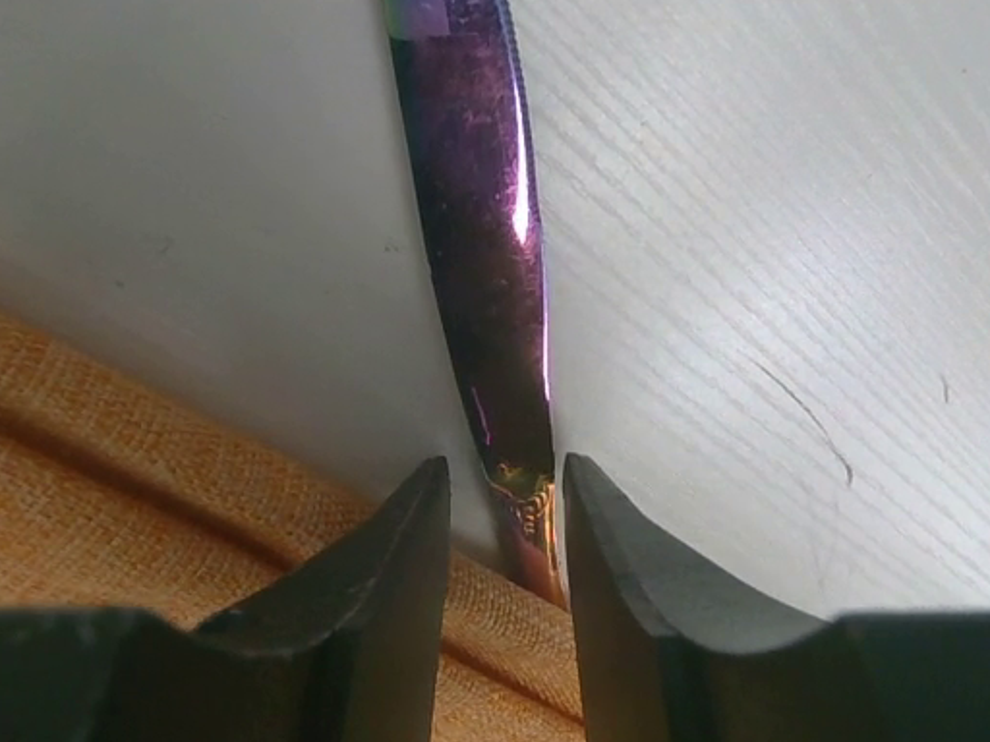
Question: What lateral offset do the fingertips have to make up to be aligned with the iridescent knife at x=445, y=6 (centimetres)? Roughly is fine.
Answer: 1 cm left

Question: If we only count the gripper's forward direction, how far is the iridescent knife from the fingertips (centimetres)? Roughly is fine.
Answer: 3 cm

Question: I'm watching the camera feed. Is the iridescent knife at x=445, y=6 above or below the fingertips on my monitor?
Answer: above

